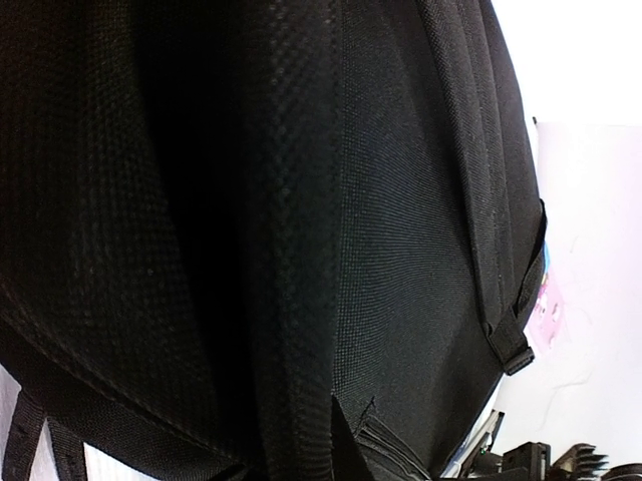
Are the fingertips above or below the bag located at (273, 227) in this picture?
below
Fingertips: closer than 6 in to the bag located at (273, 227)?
yes
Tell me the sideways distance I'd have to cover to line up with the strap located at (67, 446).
8.3 cm left
